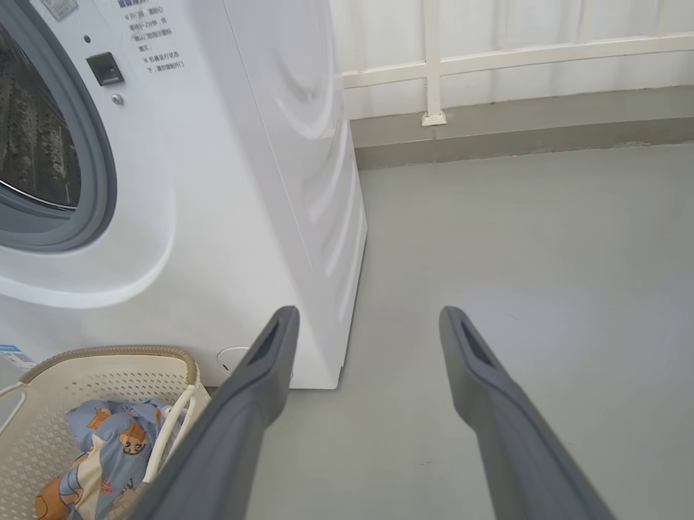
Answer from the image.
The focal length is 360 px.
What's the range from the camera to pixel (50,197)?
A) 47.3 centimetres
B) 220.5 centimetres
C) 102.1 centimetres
A
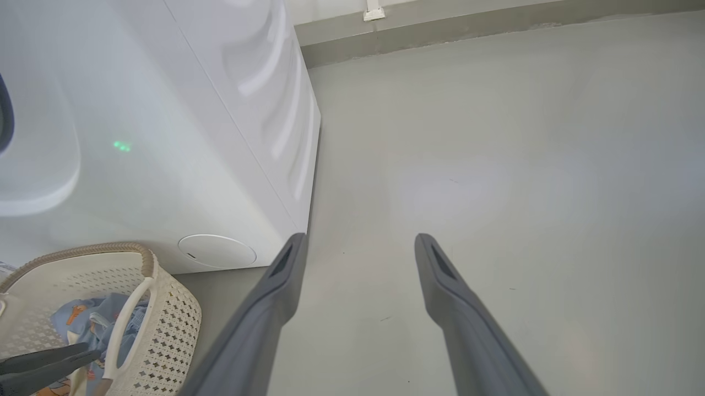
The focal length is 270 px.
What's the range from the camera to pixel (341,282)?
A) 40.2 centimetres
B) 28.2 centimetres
A
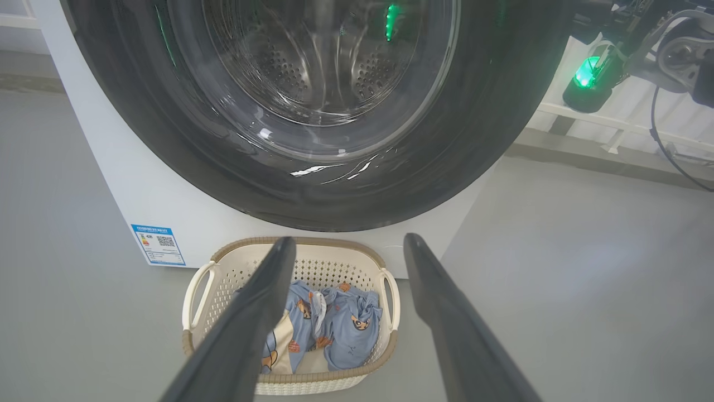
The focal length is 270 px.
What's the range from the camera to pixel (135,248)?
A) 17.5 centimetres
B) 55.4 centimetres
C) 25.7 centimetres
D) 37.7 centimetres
B
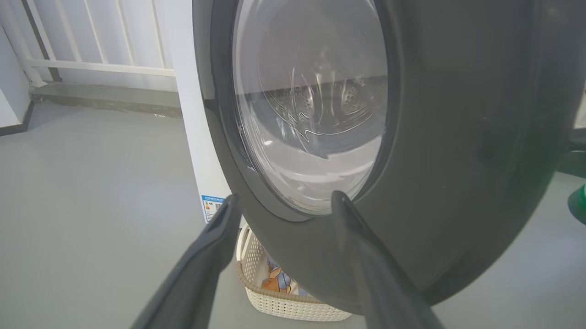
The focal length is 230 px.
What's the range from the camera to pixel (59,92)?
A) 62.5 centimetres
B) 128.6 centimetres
B
